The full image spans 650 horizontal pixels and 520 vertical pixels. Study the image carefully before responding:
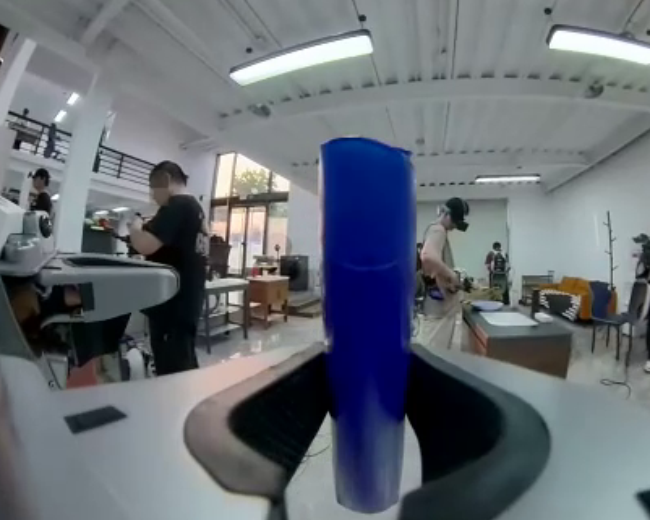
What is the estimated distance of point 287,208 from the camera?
5461mm

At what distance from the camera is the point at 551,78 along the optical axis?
1311 millimetres

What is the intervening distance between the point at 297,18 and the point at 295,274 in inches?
184.29

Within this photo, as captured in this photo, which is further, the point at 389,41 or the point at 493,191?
the point at 493,191

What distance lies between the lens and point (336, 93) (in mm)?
2193

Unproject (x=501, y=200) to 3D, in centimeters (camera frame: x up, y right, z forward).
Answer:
(115.7, 357.4, 408.2)

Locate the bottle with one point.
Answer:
(367, 310)

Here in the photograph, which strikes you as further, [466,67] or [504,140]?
[504,140]

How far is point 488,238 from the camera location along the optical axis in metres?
4.23

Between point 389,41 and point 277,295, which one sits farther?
point 277,295

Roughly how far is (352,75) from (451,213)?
1621 mm

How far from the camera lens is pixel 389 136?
3.12m

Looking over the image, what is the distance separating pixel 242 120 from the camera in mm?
2730

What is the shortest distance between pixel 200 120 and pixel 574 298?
19.423 ft

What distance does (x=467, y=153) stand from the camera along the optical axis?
3.29 metres

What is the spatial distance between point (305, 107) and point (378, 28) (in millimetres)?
1176

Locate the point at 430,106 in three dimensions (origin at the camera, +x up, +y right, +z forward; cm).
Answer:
(173.6, 114.9, 225.9)

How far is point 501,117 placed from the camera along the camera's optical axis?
2170 millimetres
